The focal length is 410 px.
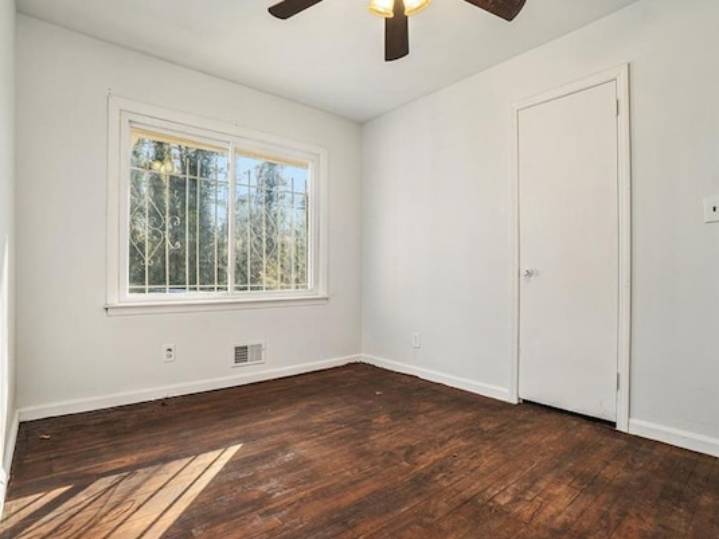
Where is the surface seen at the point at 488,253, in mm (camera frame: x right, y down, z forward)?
(1011, -126, 3159)

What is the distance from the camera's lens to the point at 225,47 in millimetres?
2922

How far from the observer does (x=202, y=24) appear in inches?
105

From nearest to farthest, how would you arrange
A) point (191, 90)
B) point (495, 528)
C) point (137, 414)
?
point (495, 528), point (137, 414), point (191, 90)

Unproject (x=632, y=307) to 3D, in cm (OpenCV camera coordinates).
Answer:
(163, 22, 238)

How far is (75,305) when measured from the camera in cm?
276

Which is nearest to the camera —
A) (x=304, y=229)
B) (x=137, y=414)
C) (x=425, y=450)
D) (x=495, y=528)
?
(x=495, y=528)

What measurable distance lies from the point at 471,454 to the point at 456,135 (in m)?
2.48

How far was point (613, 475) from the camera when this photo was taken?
74.1 inches

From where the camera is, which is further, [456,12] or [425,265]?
[425,265]

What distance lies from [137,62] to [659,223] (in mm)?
3623

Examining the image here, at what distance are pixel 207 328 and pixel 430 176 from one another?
7.52 feet

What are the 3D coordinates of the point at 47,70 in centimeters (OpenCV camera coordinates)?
(-199, -127, 268)

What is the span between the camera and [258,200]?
3.72 meters

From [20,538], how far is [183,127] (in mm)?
2708

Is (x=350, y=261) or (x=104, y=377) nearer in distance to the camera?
(x=104, y=377)

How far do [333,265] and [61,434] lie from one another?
248 cm

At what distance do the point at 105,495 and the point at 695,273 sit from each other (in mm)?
3085

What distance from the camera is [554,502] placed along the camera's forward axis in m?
1.67

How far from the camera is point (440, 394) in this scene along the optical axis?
3.19m

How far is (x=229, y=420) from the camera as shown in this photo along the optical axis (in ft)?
8.72

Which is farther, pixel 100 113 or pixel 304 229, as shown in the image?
pixel 304 229

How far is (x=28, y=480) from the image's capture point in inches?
73.7
